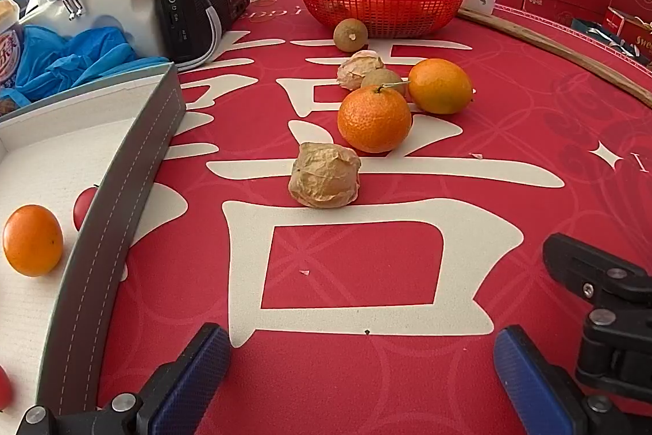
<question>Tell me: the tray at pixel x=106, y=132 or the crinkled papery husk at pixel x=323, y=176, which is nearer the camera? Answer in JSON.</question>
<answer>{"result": "crinkled papery husk"}</answer>
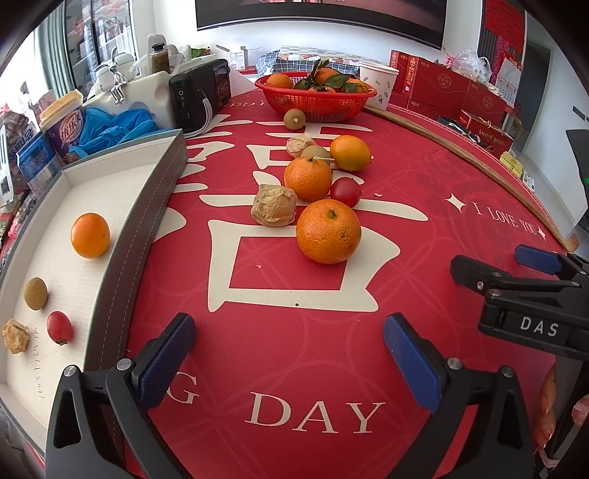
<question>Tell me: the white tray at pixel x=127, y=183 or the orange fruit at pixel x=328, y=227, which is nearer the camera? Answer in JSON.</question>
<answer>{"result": "orange fruit"}</answer>
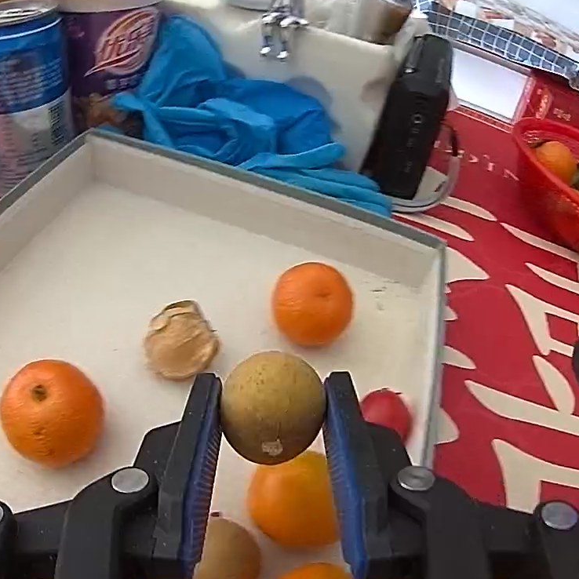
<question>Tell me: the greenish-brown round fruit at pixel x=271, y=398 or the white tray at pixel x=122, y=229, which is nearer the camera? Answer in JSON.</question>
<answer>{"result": "greenish-brown round fruit"}</answer>
